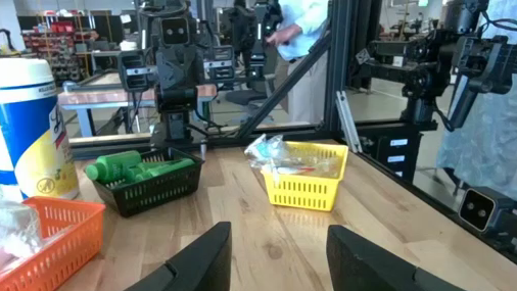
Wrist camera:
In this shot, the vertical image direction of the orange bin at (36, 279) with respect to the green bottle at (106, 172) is down.
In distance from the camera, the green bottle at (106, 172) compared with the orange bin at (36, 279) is farther.
